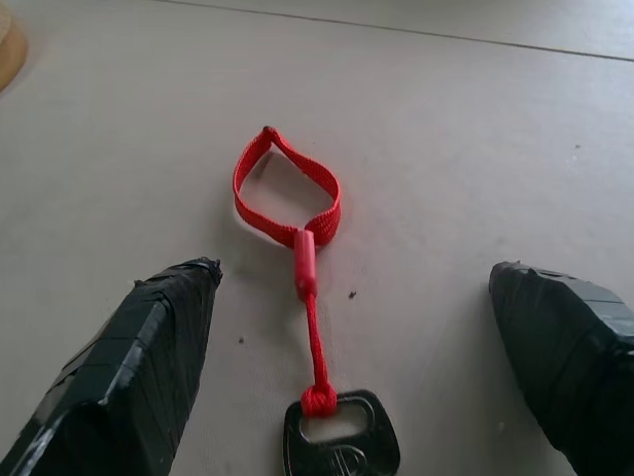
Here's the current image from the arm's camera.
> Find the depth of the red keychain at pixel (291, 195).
12.9 cm
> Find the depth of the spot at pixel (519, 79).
15.6 cm
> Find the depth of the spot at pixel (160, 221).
12.7 cm
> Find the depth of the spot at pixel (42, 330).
10.8 cm
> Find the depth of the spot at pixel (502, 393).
8.9 cm
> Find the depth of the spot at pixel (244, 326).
10.3 cm
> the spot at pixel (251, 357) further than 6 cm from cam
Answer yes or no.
yes
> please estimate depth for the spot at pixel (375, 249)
11.5 cm
